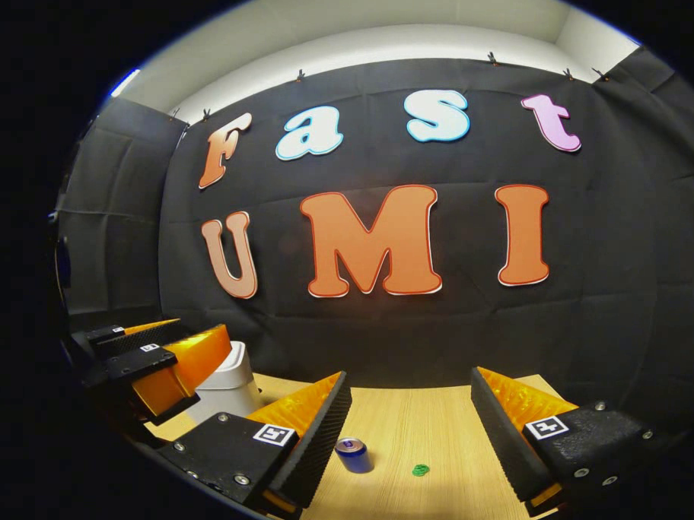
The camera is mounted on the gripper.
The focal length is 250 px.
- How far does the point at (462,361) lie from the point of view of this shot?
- 573 mm.
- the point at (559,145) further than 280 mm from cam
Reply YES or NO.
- YES.
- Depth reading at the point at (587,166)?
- 397 mm.
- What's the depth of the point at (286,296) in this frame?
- 690 mm.
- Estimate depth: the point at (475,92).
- 507 mm.
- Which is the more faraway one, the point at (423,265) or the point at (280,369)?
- The point at (280,369).
